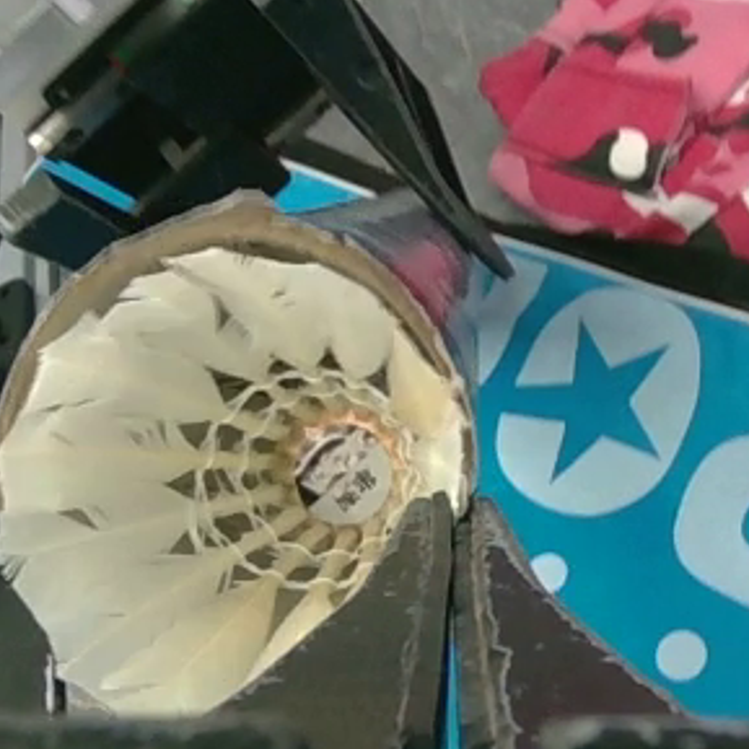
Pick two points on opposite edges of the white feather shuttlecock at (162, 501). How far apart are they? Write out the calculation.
Real span: about 6.3 cm
Endpoints: (31, 611), (390, 313)
Apparent span = sqrt((390 - 31)^2 + (611 - 313)^2) = 467 px
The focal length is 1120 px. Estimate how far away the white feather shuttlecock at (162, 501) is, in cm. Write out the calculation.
Distance = focal length * real span / apparent span = 1120 * 6.3 / 467 = 15.1 cm
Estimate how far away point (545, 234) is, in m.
0.55
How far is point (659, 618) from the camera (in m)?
0.43
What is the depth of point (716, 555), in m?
0.43
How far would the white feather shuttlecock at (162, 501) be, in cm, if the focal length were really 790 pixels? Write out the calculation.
Distance = focal length * real span / apparent span = 790 * 6.3 / 467 = 10.7 cm
